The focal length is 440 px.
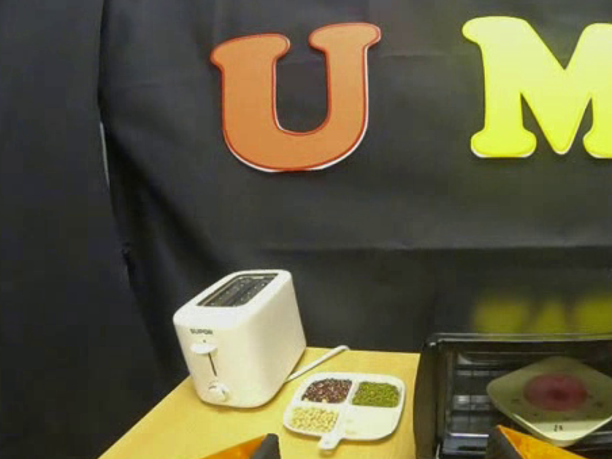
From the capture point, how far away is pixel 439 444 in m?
0.370

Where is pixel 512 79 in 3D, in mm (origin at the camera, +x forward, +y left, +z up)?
(615, -326, 290)

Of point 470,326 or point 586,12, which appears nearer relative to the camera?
point 470,326

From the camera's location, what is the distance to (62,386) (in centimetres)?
65.0

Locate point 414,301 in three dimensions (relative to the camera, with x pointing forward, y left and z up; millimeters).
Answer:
(692, -179, -135)

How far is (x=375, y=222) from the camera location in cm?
69.8

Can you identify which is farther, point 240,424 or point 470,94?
point 470,94

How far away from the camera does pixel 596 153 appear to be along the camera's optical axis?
1.915 feet

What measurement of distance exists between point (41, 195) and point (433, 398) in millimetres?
677

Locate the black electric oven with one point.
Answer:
(459, 398)

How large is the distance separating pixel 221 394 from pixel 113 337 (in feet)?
1.173

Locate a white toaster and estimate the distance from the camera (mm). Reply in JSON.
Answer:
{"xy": [238, 337], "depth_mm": 501}

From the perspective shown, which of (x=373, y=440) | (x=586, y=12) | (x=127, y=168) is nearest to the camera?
(x=373, y=440)

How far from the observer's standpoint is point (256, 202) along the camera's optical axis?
29.59 inches

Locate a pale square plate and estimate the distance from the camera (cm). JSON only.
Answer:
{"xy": [561, 398], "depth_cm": 37.9}

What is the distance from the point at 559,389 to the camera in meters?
0.394

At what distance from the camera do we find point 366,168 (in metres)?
0.696

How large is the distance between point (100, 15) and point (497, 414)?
991 millimetres

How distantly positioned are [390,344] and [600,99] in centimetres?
60.9

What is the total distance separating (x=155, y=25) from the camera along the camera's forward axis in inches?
28.27
